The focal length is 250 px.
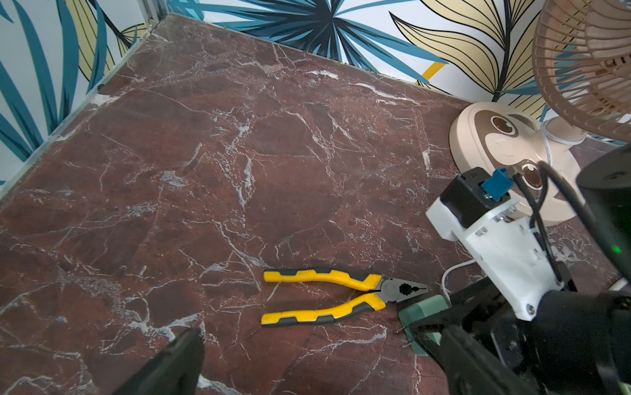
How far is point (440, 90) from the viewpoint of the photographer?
492 mm

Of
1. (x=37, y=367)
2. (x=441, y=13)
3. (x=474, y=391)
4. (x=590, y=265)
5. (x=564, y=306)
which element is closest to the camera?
(x=474, y=391)

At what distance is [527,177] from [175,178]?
1.563ft

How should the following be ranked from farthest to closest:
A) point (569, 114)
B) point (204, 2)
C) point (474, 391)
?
point (204, 2), point (569, 114), point (474, 391)

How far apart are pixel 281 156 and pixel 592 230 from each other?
291mm

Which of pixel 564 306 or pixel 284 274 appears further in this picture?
pixel 284 274

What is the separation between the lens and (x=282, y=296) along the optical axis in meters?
0.26

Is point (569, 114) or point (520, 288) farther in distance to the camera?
point (569, 114)

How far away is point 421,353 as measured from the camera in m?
0.25

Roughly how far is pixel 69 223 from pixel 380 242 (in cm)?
33.2

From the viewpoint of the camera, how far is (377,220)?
1.030ft

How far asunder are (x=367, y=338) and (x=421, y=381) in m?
0.06

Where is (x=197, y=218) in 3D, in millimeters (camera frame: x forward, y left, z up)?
(279, 131, -22)

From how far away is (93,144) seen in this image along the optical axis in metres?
0.30

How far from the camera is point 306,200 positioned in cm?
31.1

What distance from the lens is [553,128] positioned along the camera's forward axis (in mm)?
344

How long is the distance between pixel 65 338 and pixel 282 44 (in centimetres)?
49.0

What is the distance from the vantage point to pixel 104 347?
216 mm

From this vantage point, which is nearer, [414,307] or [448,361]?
[448,361]

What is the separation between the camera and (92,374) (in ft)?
0.68

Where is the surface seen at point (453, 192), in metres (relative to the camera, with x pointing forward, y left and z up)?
(0.181, -0.102, 0.003)

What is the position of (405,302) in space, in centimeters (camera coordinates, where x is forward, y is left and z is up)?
(27.2, -10.0, -10.9)

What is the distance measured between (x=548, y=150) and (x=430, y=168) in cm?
16.2
